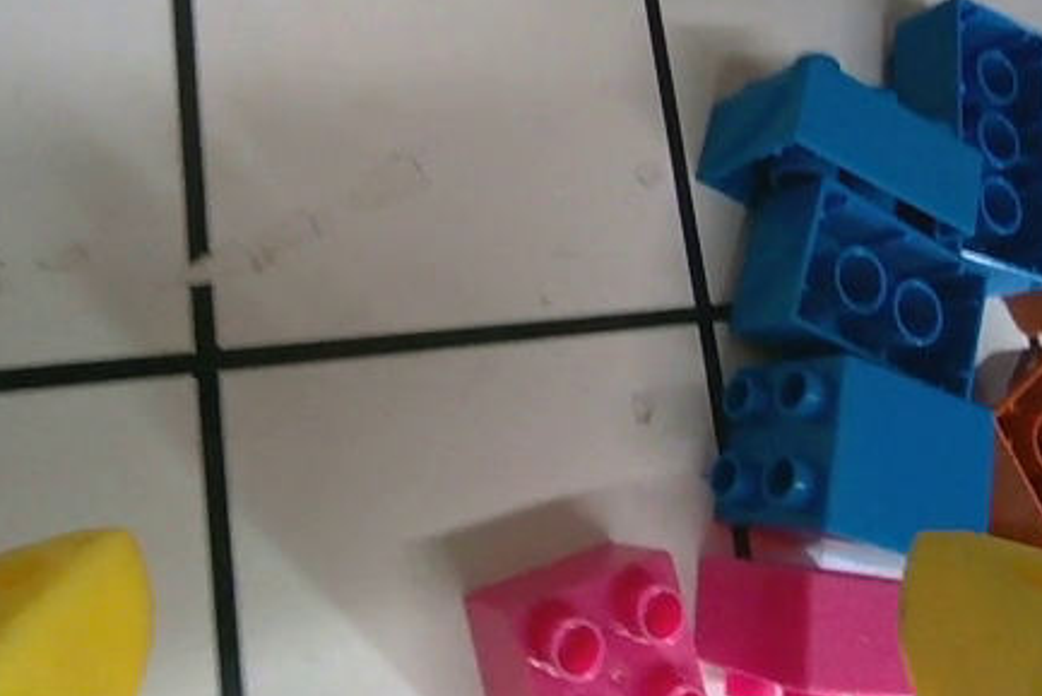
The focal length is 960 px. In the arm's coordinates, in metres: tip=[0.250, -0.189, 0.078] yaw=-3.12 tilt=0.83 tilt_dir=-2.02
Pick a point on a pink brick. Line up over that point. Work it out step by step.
Pink brick: at (593, 677)
Where the gripper would land: (325, 537)
Offset right in the picture ≈ 0.039 m
Offset up in the picture ≈ -0.021 m
Picture right, in the arm's axes = (cos(yaw), sin(yaw)) = (cos(-3.12), sin(-3.12)) = (-1.000, -0.022)
Picture up, in the arm's axes = (-sin(yaw), cos(yaw)) = (0.022, -1.000)
Move = offset right · picture right + offset up · picture up = 0.039 · (-1.000, -0.022) + (-0.021) · (0.022, -1.000) = (-0.039, 0.020) m
Target = tip + move = (0.250, -0.189) + (-0.039, 0.020) = (0.211, -0.169) m
Distance to move = √((-0.039)² + 0.020²) = 0.044 m
Lined up to begin with (within 0.02 m)? 0.044 ≥ 0.02, so no
